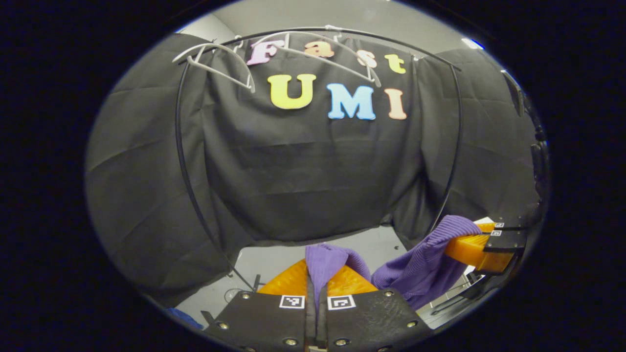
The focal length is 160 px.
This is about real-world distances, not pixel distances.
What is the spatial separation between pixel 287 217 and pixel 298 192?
248mm

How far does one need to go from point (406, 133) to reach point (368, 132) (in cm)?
32.7

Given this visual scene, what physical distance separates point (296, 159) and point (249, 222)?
2.222 feet

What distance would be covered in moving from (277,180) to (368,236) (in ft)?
3.052

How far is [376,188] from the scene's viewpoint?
3.648 feet

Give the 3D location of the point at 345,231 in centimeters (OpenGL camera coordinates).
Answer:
(27.2, -51.6, -124.7)

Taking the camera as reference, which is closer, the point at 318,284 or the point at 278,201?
the point at 318,284

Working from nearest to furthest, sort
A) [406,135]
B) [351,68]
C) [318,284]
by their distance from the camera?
[318,284] < [351,68] < [406,135]

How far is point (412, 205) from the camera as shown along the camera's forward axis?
3.732 ft

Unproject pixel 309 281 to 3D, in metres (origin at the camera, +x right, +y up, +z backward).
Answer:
(-0.002, -0.086, -0.091)

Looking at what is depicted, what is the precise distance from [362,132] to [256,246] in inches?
51.87

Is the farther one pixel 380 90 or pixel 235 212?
pixel 235 212

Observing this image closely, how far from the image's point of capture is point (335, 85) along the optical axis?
86.9 centimetres

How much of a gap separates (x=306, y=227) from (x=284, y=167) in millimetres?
557

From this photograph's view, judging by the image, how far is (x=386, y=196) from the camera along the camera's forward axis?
3.828 ft

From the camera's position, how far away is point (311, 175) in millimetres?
1016

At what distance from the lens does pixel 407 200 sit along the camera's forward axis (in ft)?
3.867

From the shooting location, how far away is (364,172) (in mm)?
1047

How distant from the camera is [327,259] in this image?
11.4 cm

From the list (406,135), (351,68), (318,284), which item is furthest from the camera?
(406,135)

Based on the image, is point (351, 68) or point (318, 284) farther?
point (351, 68)

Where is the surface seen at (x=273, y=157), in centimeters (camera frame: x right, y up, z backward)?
(-25.3, 14.5, -95.7)

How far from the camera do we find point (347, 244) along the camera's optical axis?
1.150 metres
